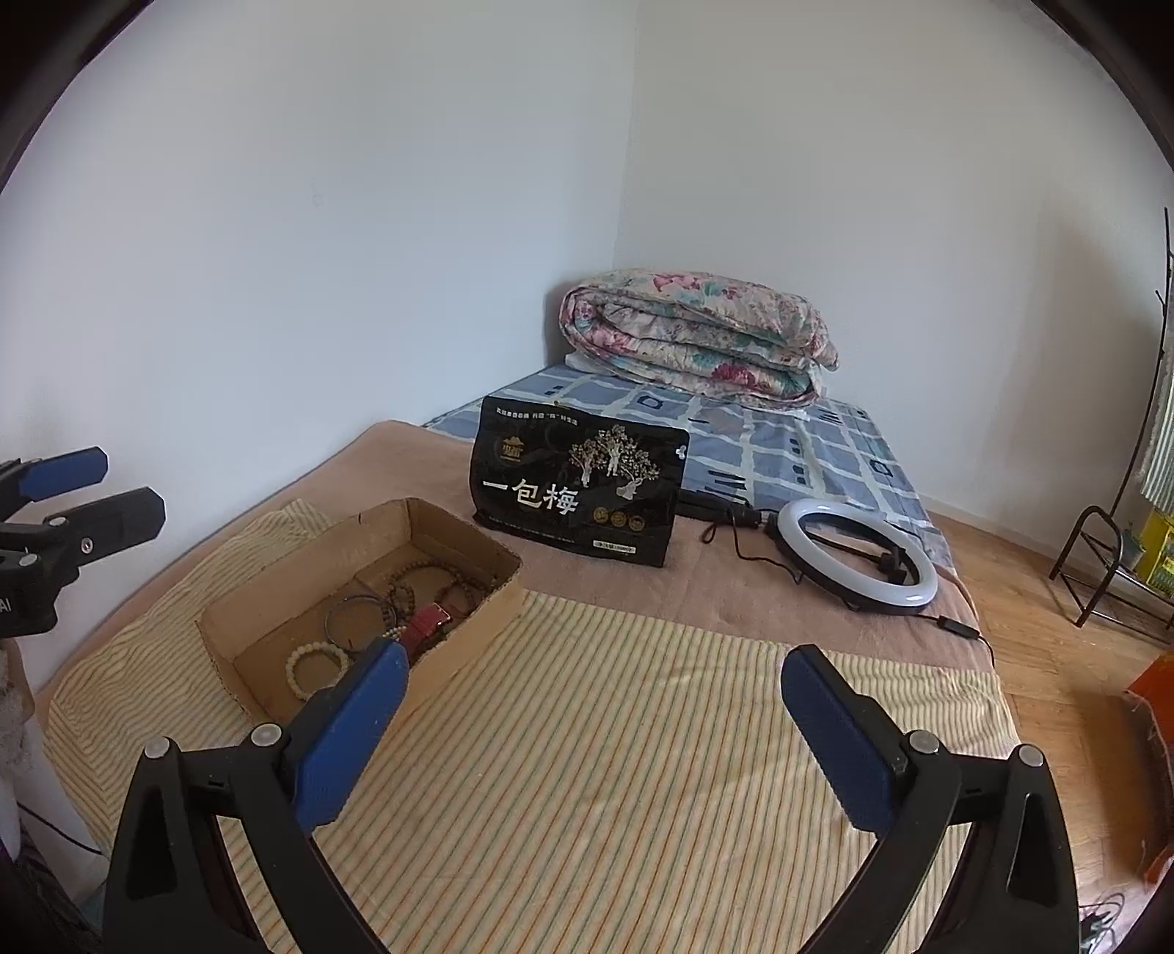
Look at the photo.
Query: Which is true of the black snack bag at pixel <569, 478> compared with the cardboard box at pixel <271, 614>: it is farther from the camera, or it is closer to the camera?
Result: Farther.
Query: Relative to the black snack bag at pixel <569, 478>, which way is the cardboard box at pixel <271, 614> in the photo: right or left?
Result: Left.
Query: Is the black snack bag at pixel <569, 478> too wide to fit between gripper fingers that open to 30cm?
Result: No.
